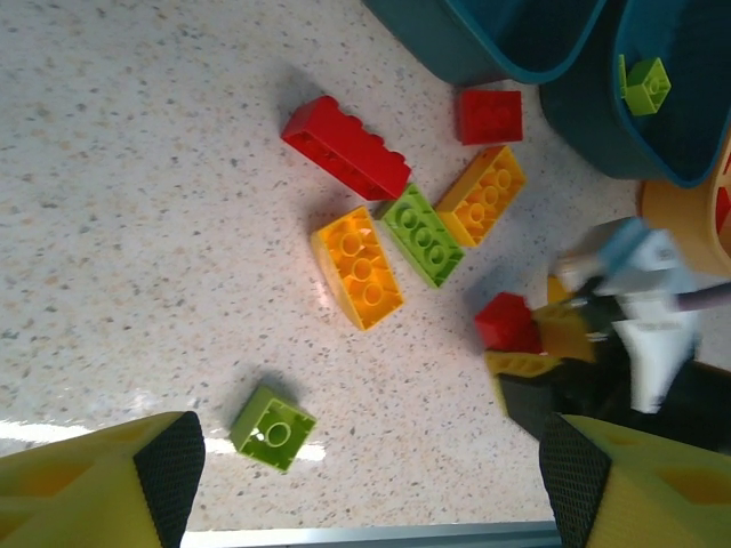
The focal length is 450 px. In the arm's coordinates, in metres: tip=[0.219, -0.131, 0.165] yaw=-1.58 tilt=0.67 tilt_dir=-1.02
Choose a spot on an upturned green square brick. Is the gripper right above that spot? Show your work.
Upturned green square brick: at (272, 427)
Going straight down, the gripper lands at: (201, 307)
Error right in the picture ≈ 0.029 m
Error up in the picture ≈ -0.065 m
Picture right, in the arm's axes = (cos(yaw), sin(yaw)) = (cos(-1.58), sin(-1.58)) = (-0.009, -1.000)
Picture up, in the arm's axes = (-sin(yaw), cos(yaw)) = (1.000, -0.009)
Move = error right * picture right + error up * picture up = 0.029 * (-0.009, -1.000) + (-0.065) * (1.000, -0.009) = (-0.065, -0.028) m
New position = tip + move = (0.219, -0.131) + (-0.065, -0.028) = (0.154, -0.159) m
Distance to move = sqrt((-0.065)^2 + (-0.028)^2) = 0.071 m
Lined up (within 0.02 m)? 0.071 >= 0.02, so no
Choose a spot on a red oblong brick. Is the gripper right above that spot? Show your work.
Red oblong brick: at (346, 146)
Going straight down, the gripper lands at: (201, 307)
Error right in the picture ≈ 0.065 m
Error up in the picture ≈ 0.079 m
Picture right, in the arm's axes = (cos(yaw), sin(yaw)) = (cos(-1.58), sin(-1.58)) = (-0.009, -1.000)
Picture up, in the arm's axes = (-sin(yaw), cos(yaw)) = (1.000, -0.009)
Move = error right * picture right + error up * picture up = 0.065 * (-0.009, -1.000) + 0.079 * (1.000, -0.009) = (0.078, -0.066) m
New position = tip + move = (0.219, -0.131) + (0.078, -0.066) = (0.297, -0.197) m
Distance to move = sqrt(0.078^2 + (-0.066)^2) = 0.102 m
Lined up (within 0.02 m)? 0.102 >= 0.02, so no
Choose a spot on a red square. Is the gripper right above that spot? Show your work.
Red square: at (489, 115)
Going straight down, the gripper lands at: (201, 307)
Error right in the picture ≈ 0.173 m
Error up in the picture ≈ 0.107 m
Picture right, in the arm's axes = (cos(yaw), sin(yaw)) = (cos(-1.58), sin(-1.58)) = (-0.009, -1.000)
Picture up, in the arm's axes = (-sin(yaw), cos(yaw)) = (1.000, -0.009)
Move = error right * picture right + error up * picture up = 0.173 * (-0.009, -1.000) + 0.107 * (1.000, -0.009) = (0.105, -0.174) m
New position = tip + move = (0.219, -0.131) + (0.105, -0.174) = (0.324, -0.305) m
Distance to move = sqrt(0.105^2 + (-0.174)^2) = 0.203 m
Lined up (within 0.02 m)? 0.203 >= 0.02, so no
